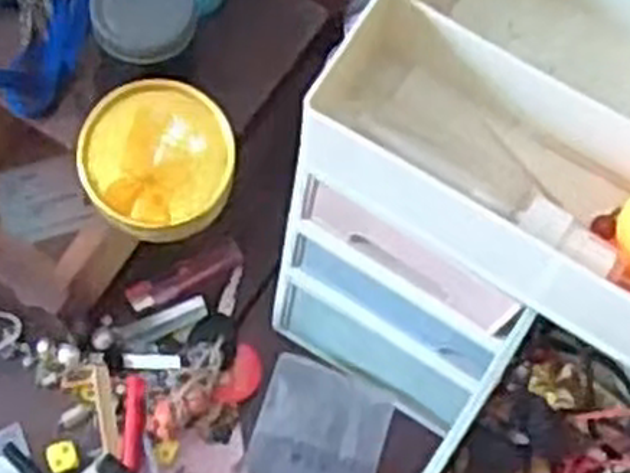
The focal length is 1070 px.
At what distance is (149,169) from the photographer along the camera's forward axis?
566mm

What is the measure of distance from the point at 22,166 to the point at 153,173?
152 mm

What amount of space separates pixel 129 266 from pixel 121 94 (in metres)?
0.14

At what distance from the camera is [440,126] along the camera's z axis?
42.9 centimetres

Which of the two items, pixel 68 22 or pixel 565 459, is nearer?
pixel 565 459

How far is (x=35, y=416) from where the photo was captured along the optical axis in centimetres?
65.2

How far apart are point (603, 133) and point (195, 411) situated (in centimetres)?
30.1

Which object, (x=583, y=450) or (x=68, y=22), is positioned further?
(x=68, y=22)

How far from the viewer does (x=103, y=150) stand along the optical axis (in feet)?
1.86

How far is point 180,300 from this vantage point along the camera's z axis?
26.47 inches

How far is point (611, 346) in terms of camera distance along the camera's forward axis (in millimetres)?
429

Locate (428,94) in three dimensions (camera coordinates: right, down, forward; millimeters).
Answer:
(46, -58, 438)

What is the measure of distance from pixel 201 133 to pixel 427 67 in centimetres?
16.9

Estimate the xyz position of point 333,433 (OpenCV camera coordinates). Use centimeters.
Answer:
(1.0, 11.2, 61.4)

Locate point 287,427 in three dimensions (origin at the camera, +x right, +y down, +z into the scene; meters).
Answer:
(-0.016, 0.108, 0.608)

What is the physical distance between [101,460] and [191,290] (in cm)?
12.4

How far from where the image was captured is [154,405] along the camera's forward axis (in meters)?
0.64

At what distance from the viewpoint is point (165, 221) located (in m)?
0.56

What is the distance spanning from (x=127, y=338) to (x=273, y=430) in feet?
0.36

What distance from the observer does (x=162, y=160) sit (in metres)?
0.57

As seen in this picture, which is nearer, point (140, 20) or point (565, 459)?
point (565, 459)
